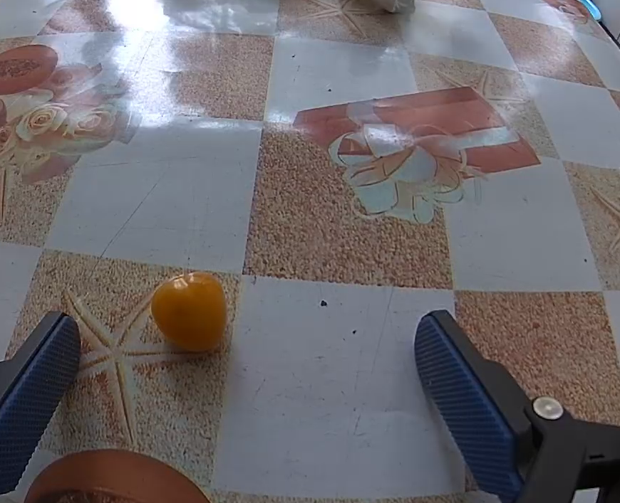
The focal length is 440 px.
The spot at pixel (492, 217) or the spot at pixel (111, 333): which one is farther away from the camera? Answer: Looks like the spot at pixel (492, 217).
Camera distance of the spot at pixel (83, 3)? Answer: That's 199 millimetres.
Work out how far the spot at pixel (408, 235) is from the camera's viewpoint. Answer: I'd say 141 millimetres.
